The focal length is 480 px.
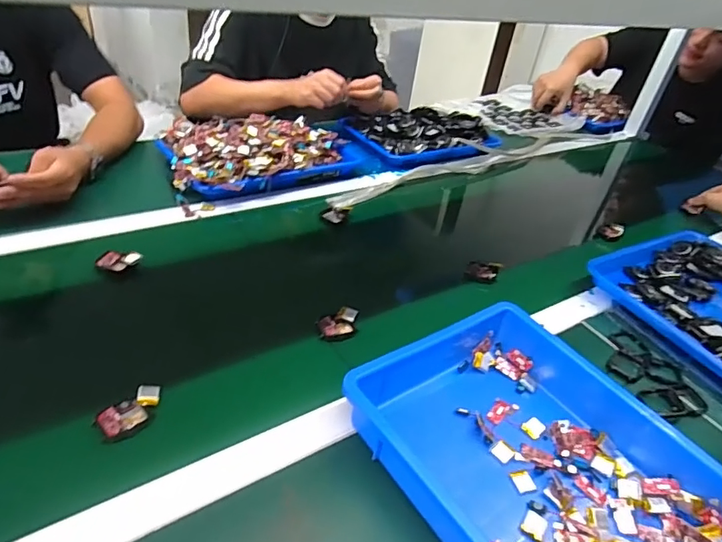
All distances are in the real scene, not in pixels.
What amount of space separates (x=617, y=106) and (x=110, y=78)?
4.269 ft

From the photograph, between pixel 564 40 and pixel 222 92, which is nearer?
pixel 222 92

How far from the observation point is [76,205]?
765 millimetres

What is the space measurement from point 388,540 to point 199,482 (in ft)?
0.551

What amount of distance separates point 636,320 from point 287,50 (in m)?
0.913

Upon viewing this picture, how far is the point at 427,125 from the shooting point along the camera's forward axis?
1.078 metres

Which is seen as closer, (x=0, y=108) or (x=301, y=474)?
(x=301, y=474)

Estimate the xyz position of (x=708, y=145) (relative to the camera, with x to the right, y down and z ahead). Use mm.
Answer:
(1062, -384, 1480)

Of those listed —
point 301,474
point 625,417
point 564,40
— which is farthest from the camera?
point 564,40

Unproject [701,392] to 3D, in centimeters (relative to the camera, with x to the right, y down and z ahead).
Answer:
(40.5, 14.4, 57.6)

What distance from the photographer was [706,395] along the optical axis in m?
0.573

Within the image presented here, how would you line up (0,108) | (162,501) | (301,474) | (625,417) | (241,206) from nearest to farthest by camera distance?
(162,501), (301,474), (625,417), (241,206), (0,108)

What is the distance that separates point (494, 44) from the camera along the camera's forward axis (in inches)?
78.58

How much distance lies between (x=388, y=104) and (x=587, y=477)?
957mm

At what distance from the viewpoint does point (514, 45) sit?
80.68 inches

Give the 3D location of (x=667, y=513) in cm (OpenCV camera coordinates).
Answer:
(27.7, 21.9, 43.7)

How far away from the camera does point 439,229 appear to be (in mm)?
2406

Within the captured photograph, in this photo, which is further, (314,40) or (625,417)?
(314,40)

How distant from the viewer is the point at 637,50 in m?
1.422

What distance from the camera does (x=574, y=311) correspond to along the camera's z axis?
2.219 feet

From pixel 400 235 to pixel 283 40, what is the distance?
139.0 centimetres

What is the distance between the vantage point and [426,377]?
0.519 metres

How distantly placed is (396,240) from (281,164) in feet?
5.133
